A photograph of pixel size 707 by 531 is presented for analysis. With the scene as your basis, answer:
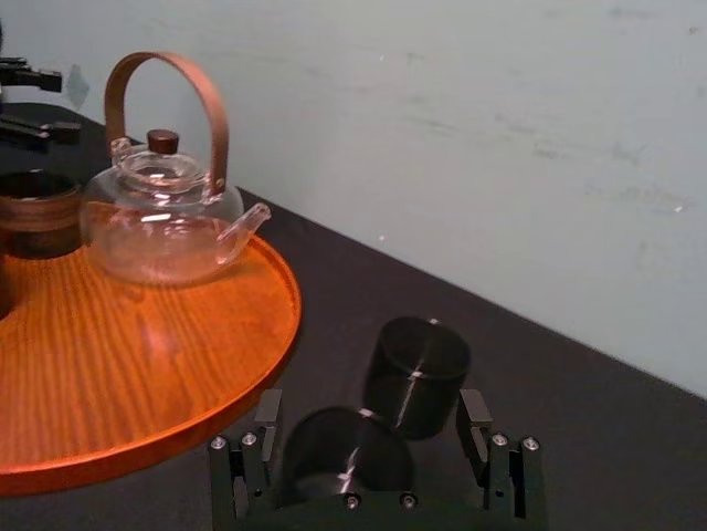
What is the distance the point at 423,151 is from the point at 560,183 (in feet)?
0.480

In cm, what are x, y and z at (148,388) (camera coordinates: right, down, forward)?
(-13.9, 7.8, 29.0)

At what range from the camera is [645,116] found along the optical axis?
36.9 centimetres

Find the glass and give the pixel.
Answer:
(337, 460)

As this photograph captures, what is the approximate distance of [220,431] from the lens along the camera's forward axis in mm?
277

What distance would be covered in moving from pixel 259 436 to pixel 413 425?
0.166 meters

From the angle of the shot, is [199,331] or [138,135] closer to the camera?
[199,331]

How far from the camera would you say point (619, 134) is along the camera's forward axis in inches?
15.08

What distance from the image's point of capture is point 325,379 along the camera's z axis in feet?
1.100

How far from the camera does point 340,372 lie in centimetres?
34.6

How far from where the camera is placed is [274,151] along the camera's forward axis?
59.2 cm

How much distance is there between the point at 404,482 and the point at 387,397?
73mm

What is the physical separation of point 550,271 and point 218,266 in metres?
0.337

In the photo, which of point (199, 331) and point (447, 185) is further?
point (447, 185)

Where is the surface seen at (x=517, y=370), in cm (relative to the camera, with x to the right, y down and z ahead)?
(14.6, 8.8, 39.1)

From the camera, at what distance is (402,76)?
0.465 metres

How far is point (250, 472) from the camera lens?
0.144 m

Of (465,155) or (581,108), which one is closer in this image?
(581,108)
